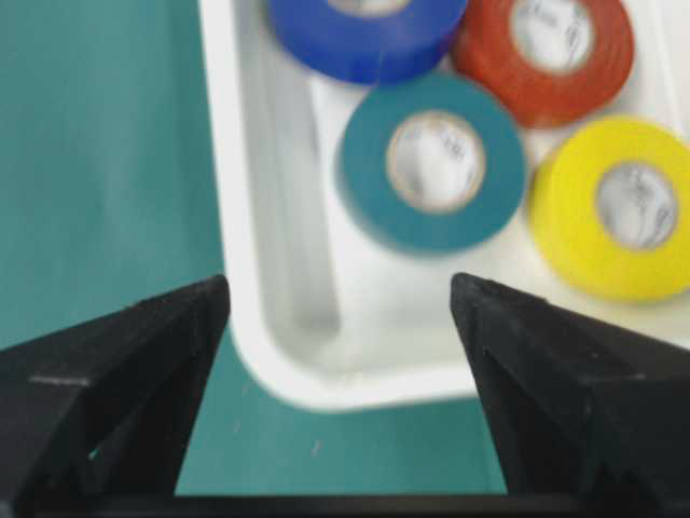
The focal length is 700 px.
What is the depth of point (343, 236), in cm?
26.9
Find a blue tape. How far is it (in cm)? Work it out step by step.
Pixel: (394, 48)
Edge pixels: (281, 42), (451, 42)
Span in the image = 451 - 281 = 170 px
Real span ≈ 6.3 cm
Depth = focal length × real span / span in the image = 700 × 6.3 / 170 = 25.9 cm
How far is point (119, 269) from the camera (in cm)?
25.3
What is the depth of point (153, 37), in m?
0.267
